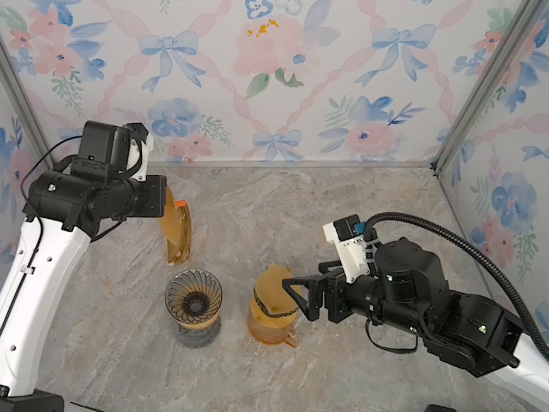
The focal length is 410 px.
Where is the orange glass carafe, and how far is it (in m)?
(275, 335), 0.906 m
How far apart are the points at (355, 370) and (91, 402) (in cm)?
54.9
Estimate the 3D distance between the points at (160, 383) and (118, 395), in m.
0.085
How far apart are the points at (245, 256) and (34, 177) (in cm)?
67.6
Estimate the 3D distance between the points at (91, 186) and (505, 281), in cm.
46.1
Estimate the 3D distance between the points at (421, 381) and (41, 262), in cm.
79.7
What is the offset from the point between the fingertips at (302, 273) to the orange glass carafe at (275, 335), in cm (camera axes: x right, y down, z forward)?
-1.7, 17.4, 22.6
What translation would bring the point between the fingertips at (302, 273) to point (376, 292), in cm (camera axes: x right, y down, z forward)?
7.5, 0.5, -12.5
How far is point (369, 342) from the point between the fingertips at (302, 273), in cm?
15.0
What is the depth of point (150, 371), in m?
0.858
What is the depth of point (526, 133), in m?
0.943
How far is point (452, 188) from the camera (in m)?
1.243
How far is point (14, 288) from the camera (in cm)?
42.4
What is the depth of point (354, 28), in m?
0.966
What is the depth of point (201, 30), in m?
0.970
